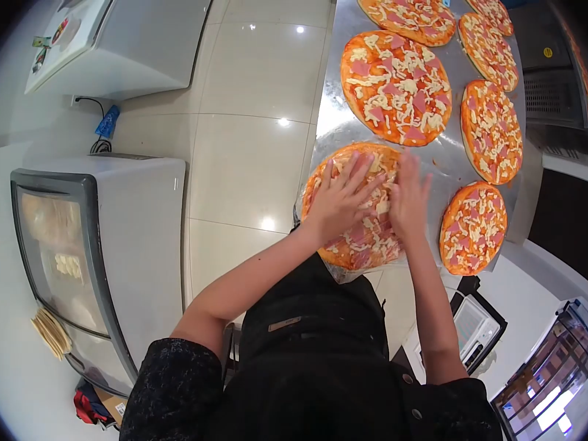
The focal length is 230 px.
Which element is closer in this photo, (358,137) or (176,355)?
(176,355)

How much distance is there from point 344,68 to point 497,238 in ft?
1.855

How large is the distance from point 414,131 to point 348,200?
0.649ft

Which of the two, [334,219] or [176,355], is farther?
[334,219]

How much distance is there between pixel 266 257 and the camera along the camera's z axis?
334 millimetres

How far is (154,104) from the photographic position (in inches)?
41.32

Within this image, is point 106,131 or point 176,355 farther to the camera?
point 106,131

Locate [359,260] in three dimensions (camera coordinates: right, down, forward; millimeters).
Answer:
(133, 81, 441)

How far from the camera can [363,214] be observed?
1.264 ft

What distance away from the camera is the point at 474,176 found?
39.5 cm

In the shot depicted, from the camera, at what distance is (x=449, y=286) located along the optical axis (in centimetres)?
116.7

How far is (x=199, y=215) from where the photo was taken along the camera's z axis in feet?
4.127

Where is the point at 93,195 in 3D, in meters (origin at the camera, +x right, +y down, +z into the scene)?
(-0.576, -0.084, 0.453)

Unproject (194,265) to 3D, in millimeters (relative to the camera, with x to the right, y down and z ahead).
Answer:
(-654, 288, 1352)

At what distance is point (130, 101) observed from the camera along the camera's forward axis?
1012 millimetres

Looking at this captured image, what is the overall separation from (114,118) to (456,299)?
2493 mm

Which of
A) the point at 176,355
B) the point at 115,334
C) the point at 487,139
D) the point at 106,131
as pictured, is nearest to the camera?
the point at 176,355

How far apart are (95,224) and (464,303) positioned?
1644 millimetres

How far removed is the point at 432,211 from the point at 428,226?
34mm

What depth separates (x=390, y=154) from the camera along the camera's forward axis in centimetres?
38.0

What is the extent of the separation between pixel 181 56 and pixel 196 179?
758 mm

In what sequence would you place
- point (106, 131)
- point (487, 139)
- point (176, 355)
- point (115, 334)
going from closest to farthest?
point (176, 355) → point (487, 139) → point (115, 334) → point (106, 131)

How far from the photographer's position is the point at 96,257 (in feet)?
1.653
